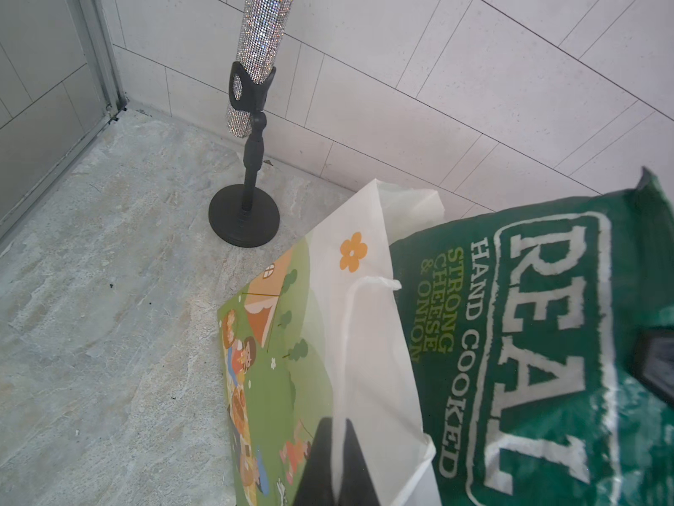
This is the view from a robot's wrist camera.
> I'm trying to figure out if the surface at (204, 333) or the surface at (501, 81) is closer to the camera. Which? Use a full sentence.
Of the surface at (204, 333) and the surface at (501, 81), the lower depth value goes to the surface at (204, 333).
> The surface at (419, 127) vs the surface at (14, 40), which is nearer the lens? Use a full sentence.
Comparing how far the surface at (419, 127) and the surface at (14, 40) are from the camera, the nearer is the surface at (14, 40).
> How much deeper does the surface at (192, 262) sit in the image than the surface at (214, 372)? Use a full sentence.
Taking the surface at (214, 372) as the reference, the surface at (192, 262) is farther away by 2.3 inches.
> what is distance of the surface at (5, 235) to the camera
Use a full sentence.
The surface at (5, 235) sits 13.6 inches from the camera.
> How far is it from the surface at (214, 372) over to the surface at (419, 127)? Use a full sentence.
The vector from the surface at (214, 372) to the surface at (419, 127) has a length of 19.2 inches.
> Let me check the distance from the surface at (5, 235) to the surface at (192, 262). Use a full sentence.
The distance separating the surface at (5, 235) and the surface at (192, 262) is roughly 8.4 inches.
